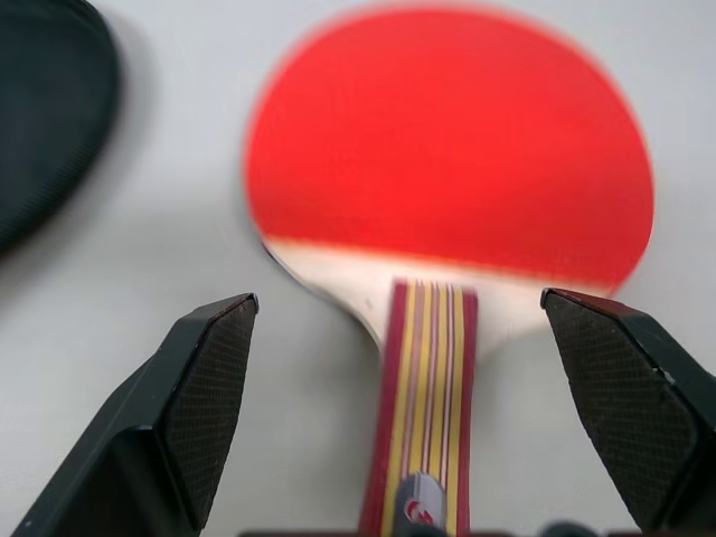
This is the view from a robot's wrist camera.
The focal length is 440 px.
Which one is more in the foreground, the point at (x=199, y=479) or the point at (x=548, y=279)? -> The point at (x=199, y=479).
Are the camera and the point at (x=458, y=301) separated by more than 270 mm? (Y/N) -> N
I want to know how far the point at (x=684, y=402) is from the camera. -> Close to 62 mm.
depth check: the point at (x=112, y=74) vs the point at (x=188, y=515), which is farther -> The point at (x=112, y=74).
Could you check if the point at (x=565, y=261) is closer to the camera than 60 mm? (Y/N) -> N
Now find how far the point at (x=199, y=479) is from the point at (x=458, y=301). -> roughly 91 mm
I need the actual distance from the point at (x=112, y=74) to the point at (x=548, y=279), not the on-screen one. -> Roughly 185 mm.
